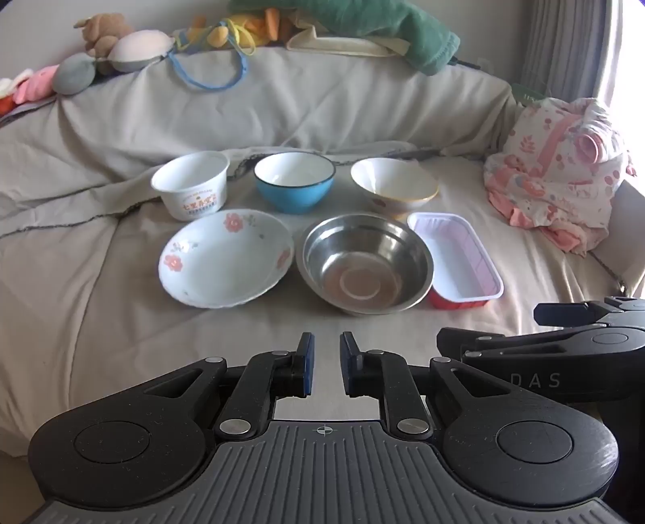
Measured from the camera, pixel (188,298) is 35 cm away.
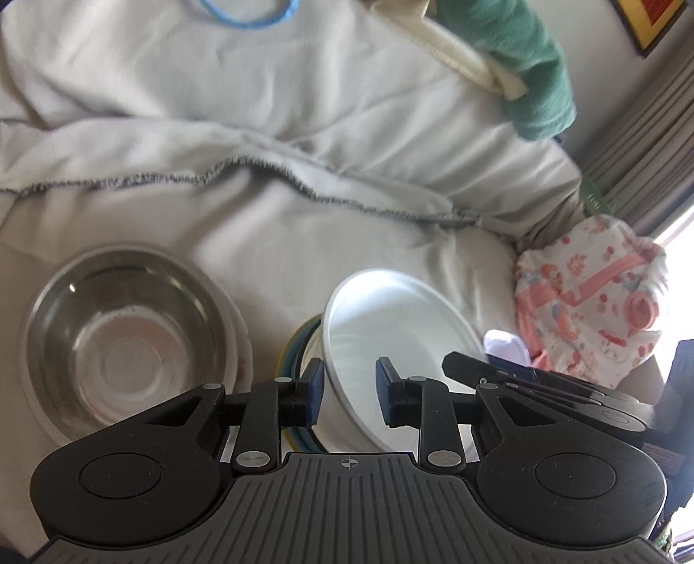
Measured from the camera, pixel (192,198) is 34 cm away.
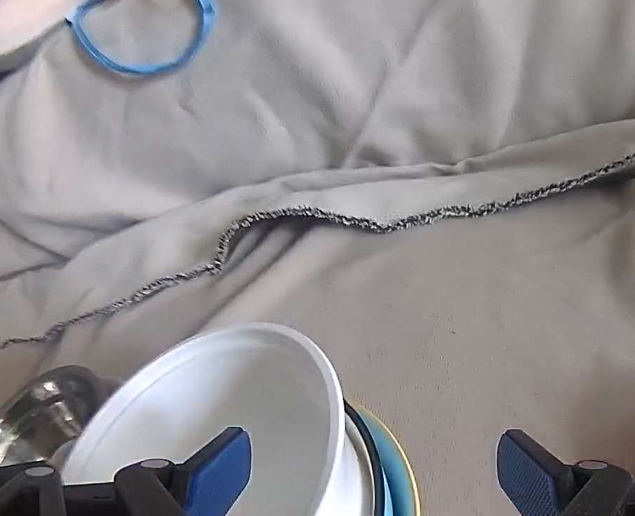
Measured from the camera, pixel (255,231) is 51 cm away.
